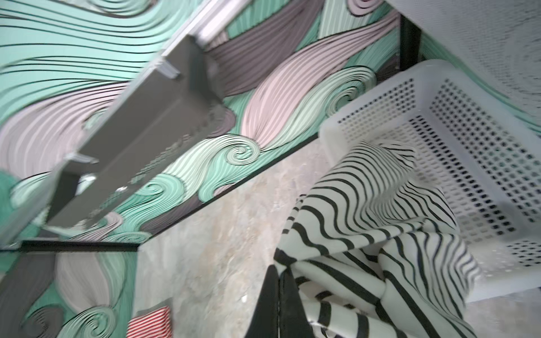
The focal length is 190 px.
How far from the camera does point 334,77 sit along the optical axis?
18.07 inches

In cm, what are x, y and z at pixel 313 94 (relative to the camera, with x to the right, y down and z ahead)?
(9.2, -17.1, 48.4)

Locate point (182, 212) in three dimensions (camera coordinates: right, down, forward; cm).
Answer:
(-38.2, 17.5, 76.8)

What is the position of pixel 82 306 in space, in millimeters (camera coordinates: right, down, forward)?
(-695, 468, 678)

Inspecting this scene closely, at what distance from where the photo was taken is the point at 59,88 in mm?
320

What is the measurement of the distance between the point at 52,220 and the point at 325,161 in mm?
566

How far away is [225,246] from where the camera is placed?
0.611 m

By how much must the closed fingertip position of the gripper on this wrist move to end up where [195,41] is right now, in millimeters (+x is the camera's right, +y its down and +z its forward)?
(-122, -226, 191)

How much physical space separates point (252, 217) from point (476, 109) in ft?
1.806

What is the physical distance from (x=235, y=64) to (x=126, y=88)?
0.199 metres

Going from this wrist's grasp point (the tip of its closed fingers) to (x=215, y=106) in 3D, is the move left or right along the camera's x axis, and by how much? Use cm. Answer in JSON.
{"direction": "left", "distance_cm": 8.0}

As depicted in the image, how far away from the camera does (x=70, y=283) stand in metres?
0.679

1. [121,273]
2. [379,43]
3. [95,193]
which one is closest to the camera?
[95,193]

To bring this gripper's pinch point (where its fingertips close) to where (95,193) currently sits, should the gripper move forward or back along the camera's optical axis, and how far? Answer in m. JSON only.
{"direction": "forward", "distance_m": 0.211}

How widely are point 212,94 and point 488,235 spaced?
0.493 m

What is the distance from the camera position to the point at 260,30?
13.10 inches

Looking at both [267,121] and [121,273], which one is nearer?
[267,121]

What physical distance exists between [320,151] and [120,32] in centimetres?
46.7

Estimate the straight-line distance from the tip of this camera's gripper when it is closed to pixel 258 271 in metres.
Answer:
0.485

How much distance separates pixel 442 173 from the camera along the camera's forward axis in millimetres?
381

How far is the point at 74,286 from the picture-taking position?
683 millimetres

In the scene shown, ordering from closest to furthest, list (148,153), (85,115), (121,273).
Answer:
1. (148,153)
2. (85,115)
3. (121,273)

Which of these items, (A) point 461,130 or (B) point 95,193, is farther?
(A) point 461,130

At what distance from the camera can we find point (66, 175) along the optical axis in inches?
15.77

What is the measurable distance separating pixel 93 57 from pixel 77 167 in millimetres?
241

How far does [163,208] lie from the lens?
2.348 feet

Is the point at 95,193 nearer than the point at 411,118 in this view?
Yes
